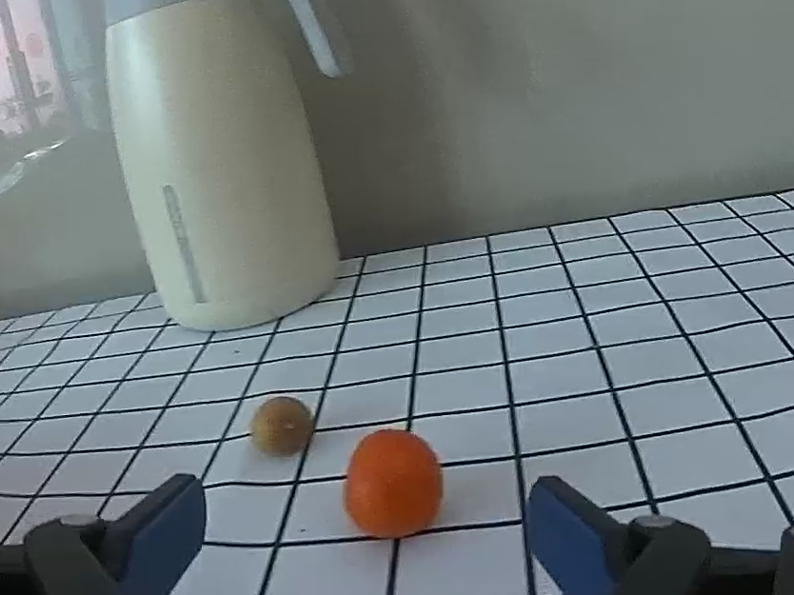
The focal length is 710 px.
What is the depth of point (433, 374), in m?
0.357
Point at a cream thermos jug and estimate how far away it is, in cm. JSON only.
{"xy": [207, 113], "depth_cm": 41.2}
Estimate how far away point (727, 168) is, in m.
0.509
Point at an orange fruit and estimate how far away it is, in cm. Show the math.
Position in the image: (392, 491)
Opposite edges: (393, 429), (393, 538)
Apparent size = 538 - 429 = 109 px
Physical size ~ 3.8 cm
Depth = focal length * physical size / apparent size = 710 * 3.8 / 109 = 24.8 cm
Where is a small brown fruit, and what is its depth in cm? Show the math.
Position in the image: (281, 423)
Opposite edges: (250, 426), (312, 426)
Apparent size = 312 - 250 = 62 px
Physical size ~ 2.7 cm
Depth = focal length * physical size / apparent size = 710 * 2.7 / 62 = 30.9 cm
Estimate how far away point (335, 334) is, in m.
0.425
